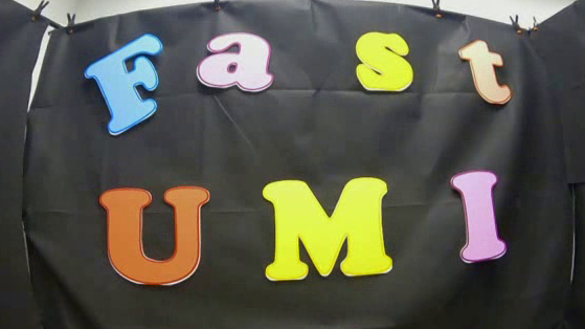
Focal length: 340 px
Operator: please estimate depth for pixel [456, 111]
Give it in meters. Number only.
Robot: 0.895
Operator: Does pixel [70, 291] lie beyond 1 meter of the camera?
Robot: nope
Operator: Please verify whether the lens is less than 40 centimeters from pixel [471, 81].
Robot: nope
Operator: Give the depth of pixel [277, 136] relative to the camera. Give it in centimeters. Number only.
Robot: 85.5
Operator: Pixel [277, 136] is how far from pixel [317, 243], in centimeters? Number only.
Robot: 32.2
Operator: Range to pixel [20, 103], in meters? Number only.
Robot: 0.699
